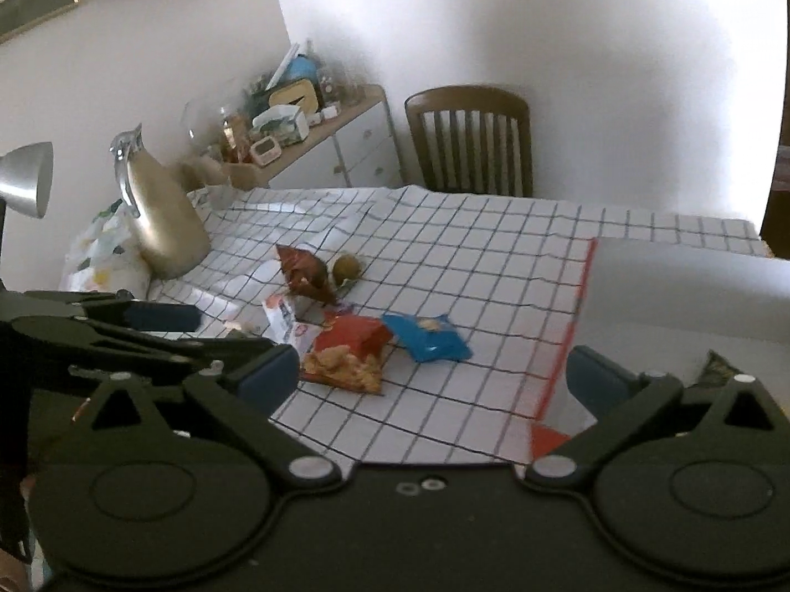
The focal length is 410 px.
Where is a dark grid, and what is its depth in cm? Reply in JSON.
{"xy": [499, 252], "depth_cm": 56.7}
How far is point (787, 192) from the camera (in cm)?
170.6
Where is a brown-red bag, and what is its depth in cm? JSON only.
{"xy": [302, 272], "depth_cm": 49.7}
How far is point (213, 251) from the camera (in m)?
0.740
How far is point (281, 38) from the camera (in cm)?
129.8
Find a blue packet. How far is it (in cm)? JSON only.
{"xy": [430, 338], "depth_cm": 40.6}
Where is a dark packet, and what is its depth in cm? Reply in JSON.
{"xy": [718, 366], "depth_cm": 30.9}
